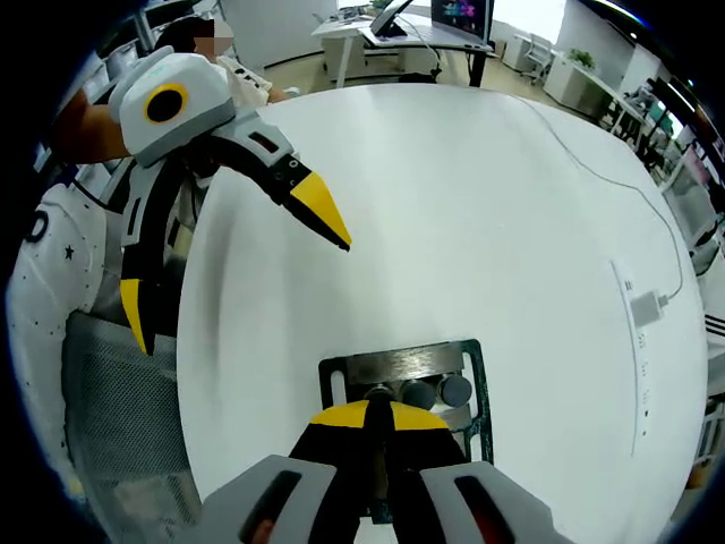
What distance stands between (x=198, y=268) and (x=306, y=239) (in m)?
0.146

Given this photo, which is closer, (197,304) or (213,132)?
(213,132)

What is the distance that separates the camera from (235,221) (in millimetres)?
255

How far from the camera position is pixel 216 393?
0.188m

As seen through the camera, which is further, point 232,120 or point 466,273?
point 466,273

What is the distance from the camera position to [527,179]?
0.846 ft

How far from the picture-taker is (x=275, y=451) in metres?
0.170

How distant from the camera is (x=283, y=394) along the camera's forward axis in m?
0.188

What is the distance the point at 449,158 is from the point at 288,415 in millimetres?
344

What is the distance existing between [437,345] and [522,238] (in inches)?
6.69

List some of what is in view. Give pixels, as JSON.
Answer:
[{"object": "vise", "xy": [341, 374]}]

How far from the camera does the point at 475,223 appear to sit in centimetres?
23.5

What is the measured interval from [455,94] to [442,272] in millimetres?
403

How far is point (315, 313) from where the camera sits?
0.212m

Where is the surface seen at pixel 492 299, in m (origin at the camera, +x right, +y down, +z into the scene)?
(0.112, 0.011, 0.207)

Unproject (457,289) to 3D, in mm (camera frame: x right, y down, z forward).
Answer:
(77, 1, 212)

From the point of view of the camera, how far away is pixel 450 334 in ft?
0.654

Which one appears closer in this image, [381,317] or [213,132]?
[213,132]
